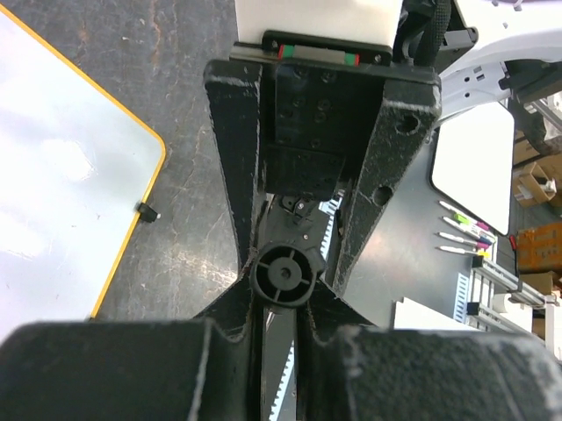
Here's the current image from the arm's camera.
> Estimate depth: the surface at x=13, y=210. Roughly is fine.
0.33 metres
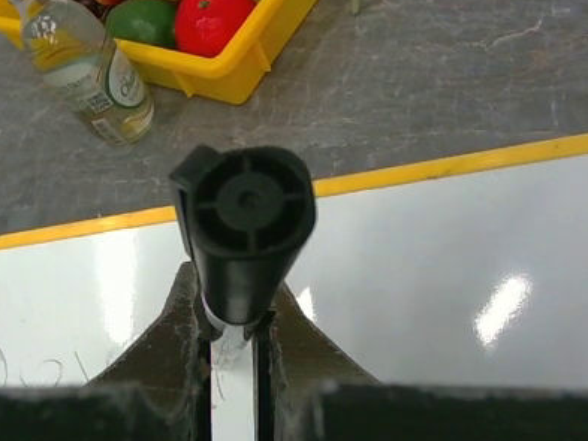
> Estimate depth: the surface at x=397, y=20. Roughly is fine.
0.50 metres
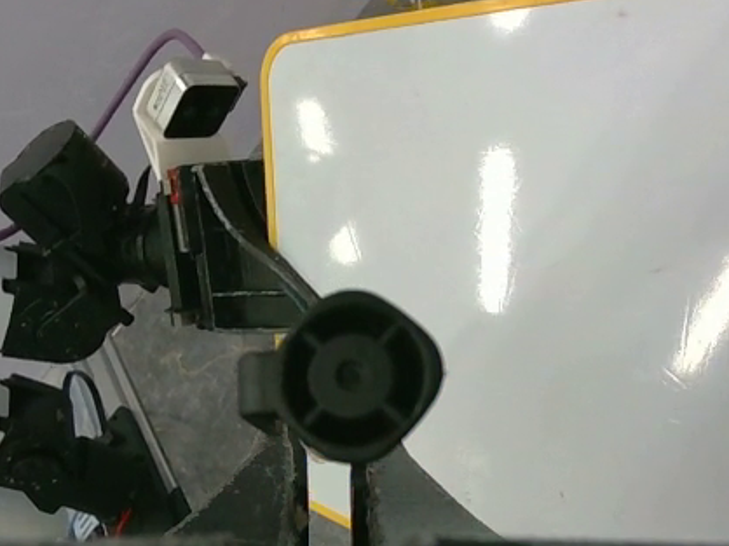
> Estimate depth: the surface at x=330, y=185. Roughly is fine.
0.36 metres
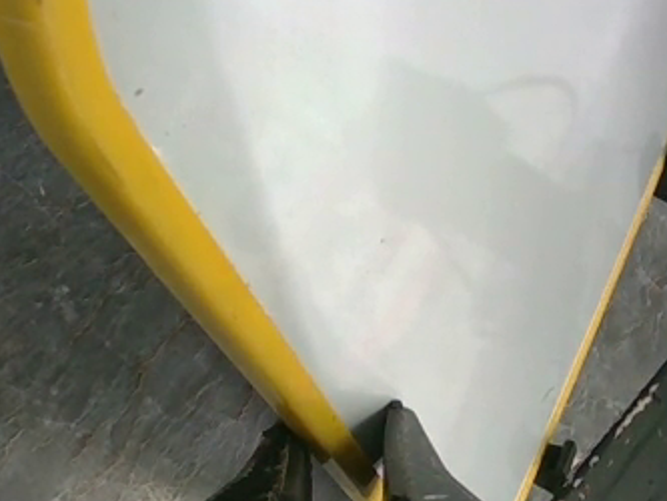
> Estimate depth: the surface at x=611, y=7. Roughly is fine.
0.20 metres
